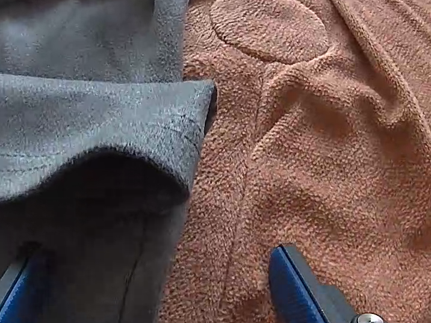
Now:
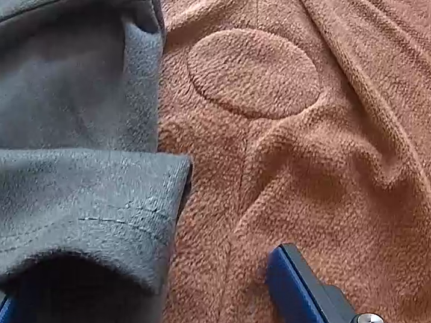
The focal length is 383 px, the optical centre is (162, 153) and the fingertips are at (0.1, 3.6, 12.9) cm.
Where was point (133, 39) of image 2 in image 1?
out of view
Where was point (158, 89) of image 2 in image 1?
[184, 32]
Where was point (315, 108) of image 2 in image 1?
[324, 58]
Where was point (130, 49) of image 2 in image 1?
out of view
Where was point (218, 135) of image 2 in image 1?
[237, 72]
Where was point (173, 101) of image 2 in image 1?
[197, 43]
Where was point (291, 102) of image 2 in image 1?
[302, 51]
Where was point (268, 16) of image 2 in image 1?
out of view
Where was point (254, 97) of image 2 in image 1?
[270, 45]
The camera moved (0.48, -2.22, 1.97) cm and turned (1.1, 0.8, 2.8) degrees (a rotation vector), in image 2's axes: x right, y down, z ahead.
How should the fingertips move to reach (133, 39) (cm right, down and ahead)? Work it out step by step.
In image 1: out of view, so can't triangulate
Depth ~ 15.6 cm
Right of the camera ~ -1.2 cm
Down from the camera ~ -4.8 cm
From the fingertips = (right, down, depth) - fingertips = (-1.2, -4.8, 15.6) - (0.1, 3.6, 12.9) = (-1.3, -8.4, 2.7) cm
If I closed now, would that point be between the fingertips? no
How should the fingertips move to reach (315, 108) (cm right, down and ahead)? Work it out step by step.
In image 1: (324, 58)
Lens distortion: too large to triangulate
Depth ~ 14.4 cm
Right of the camera ~ 6.1 cm
Down from the camera ~ -1.8 cm
From the fingertips = (right, down, depth) - fingertips = (6.1, -1.8, 14.4) - (0.1, 3.6, 12.9) = (6.0, -5.4, 1.5) cm
If I closed now, would that point be between the fingertips? no
